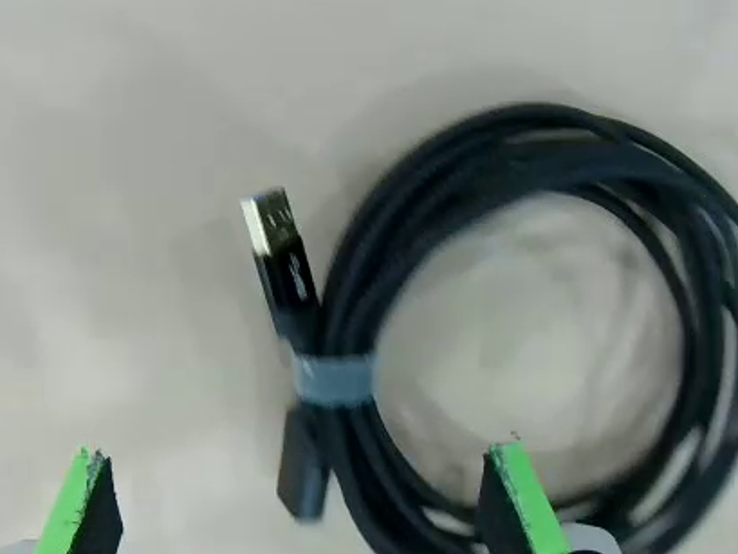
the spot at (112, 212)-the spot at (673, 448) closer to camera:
the spot at (112, 212)
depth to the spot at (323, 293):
15.8 cm
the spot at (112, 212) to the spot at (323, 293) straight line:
6.1 cm
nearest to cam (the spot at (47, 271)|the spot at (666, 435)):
the spot at (47, 271)
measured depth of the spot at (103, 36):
15.2 cm
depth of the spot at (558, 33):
16.6 cm
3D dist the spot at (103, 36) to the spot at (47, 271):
6.6 cm
